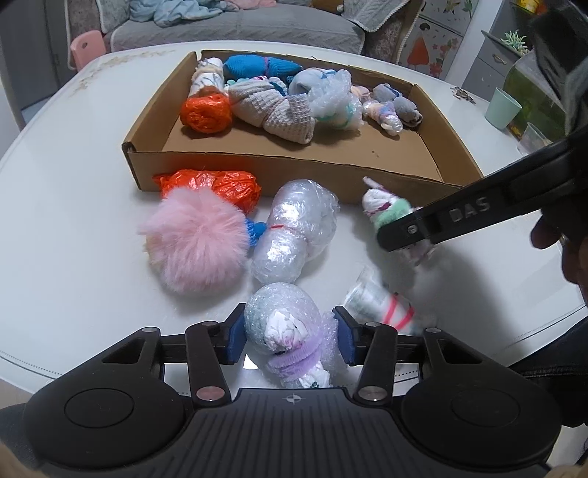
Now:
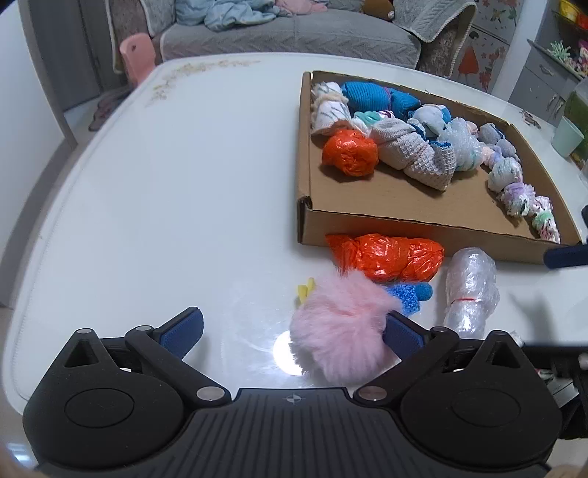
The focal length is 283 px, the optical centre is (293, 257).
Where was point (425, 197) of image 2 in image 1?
[279, 149]
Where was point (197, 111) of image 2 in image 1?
[105, 96]
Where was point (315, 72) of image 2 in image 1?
[203, 52]
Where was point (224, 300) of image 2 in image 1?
[75, 240]
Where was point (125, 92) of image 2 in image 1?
hidden
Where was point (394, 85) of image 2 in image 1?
[278, 54]
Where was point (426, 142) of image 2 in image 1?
[285, 97]
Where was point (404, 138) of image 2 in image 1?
[257, 94]
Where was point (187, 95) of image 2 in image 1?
[103, 84]
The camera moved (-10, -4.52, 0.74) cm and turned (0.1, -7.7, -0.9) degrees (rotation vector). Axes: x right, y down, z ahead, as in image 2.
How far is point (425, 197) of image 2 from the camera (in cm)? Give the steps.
Match in image 1: (279, 149)
Lens distortion: too large to triangulate
Estimated depth ~ 23.9 cm
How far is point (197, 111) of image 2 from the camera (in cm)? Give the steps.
Match in image 1: (105, 96)
Lens distortion: too large to triangulate
Estimated depth ~ 30.7 cm
